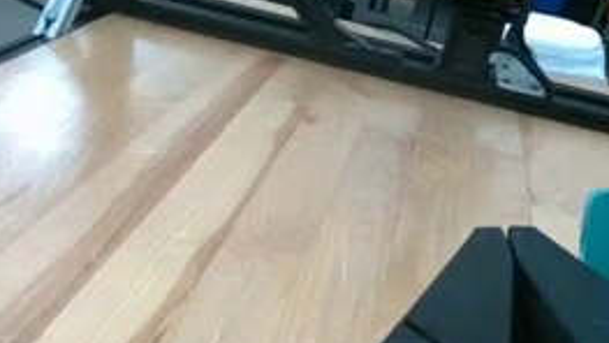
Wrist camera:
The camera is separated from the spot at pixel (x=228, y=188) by 49.6 centimeters.
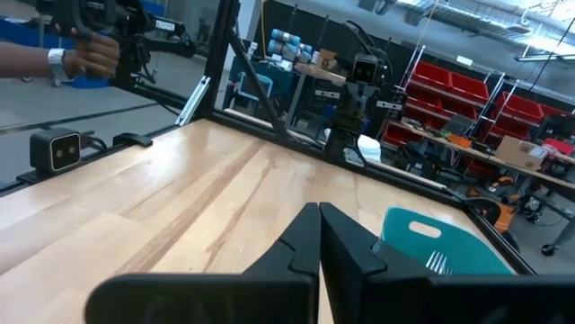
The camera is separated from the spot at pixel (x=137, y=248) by 30.2 centimeters.
